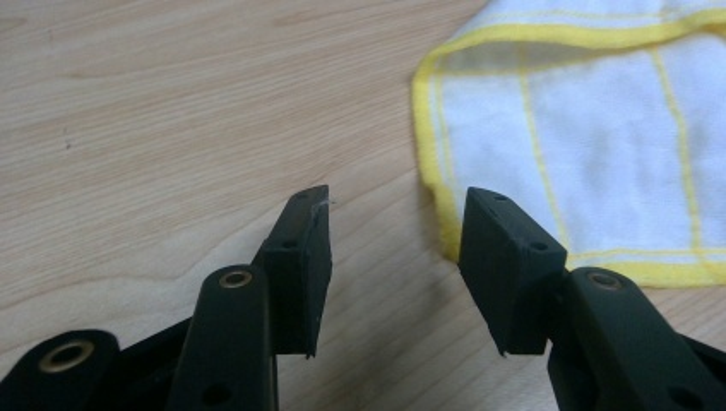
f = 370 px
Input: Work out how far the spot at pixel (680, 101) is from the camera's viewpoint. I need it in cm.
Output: Approx. 12.7 centimeters
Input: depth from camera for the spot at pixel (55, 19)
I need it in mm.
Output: Approx. 179 millimeters
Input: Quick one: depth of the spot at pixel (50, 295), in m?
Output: Approx. 0.113 meters
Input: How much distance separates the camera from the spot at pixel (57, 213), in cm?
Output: Approx. 12.7 centimeters
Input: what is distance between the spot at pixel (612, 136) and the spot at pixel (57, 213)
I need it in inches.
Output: Approx. 7.7 inches
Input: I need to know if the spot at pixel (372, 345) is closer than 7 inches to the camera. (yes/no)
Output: Yes
